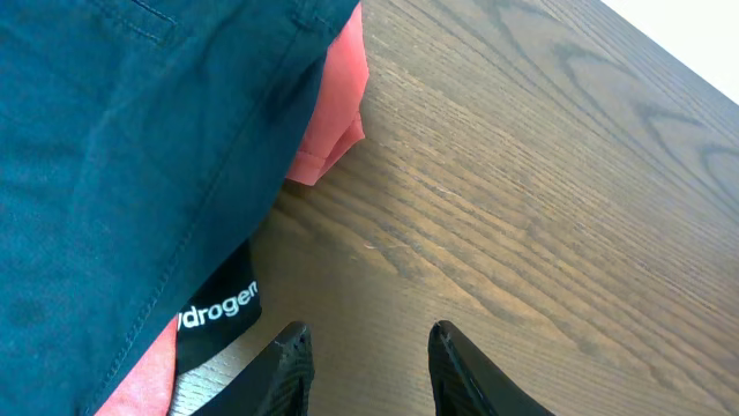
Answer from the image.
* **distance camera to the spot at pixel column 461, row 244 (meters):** 0.266
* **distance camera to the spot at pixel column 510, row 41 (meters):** 0.328
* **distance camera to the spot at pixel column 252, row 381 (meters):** 0.064
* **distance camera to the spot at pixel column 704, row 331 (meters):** 0.341
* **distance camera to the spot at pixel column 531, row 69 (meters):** 0.330
